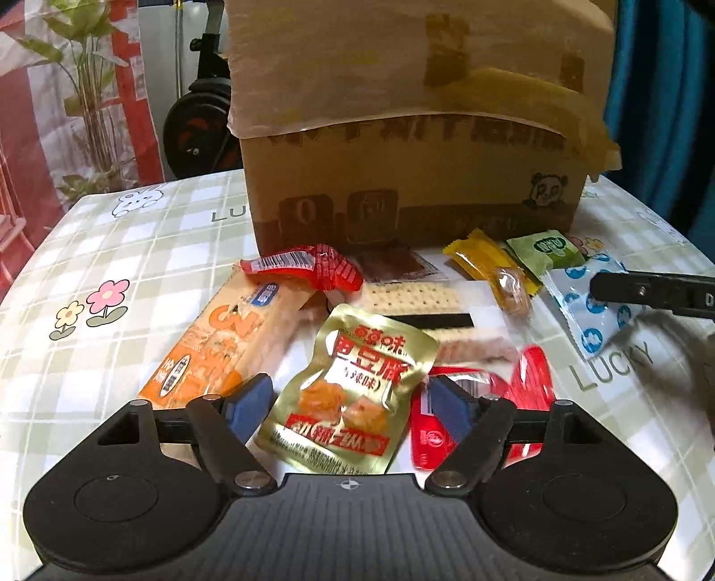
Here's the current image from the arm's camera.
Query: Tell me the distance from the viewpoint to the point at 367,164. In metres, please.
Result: 0.193
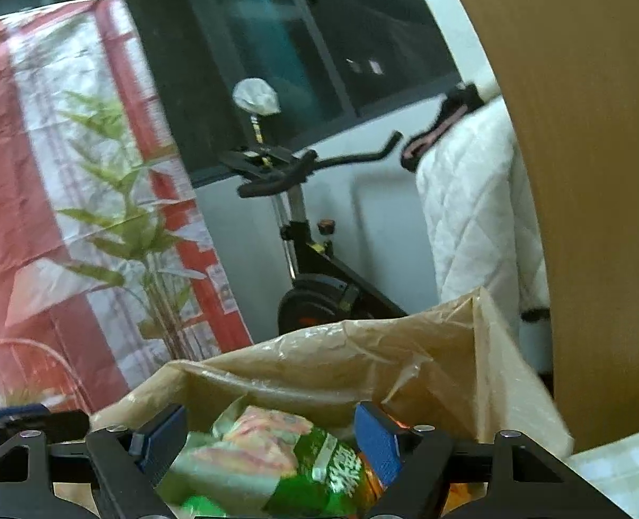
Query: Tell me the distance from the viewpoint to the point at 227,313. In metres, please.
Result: 1.108
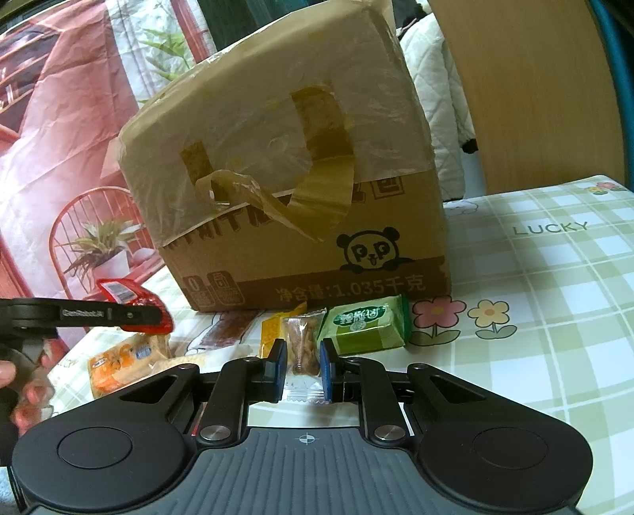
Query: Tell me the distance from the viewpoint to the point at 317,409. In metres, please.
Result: 0.162
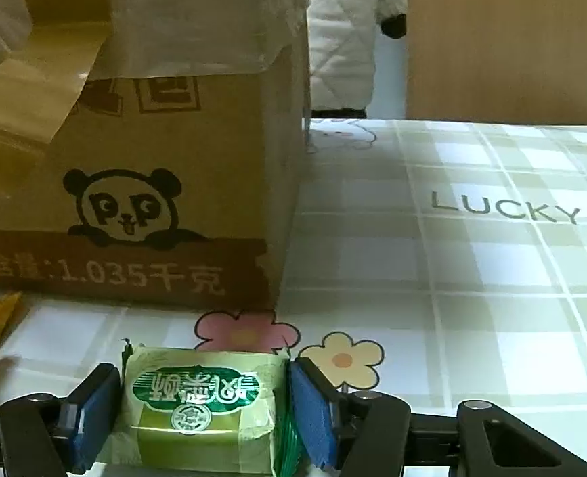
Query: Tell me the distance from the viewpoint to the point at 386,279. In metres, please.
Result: 0.221
